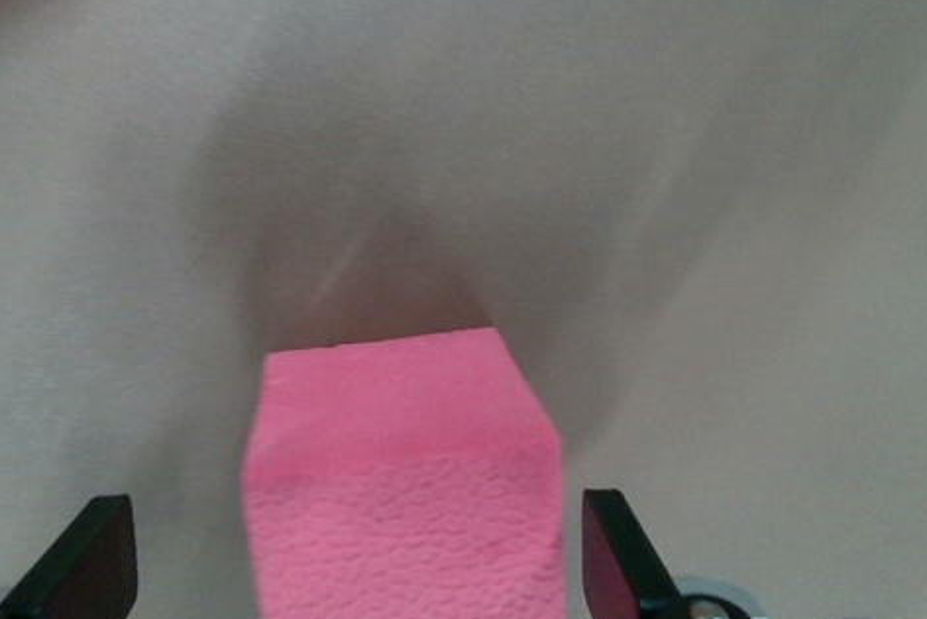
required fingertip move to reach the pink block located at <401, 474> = 9mm right, 18mm up, 26mm back
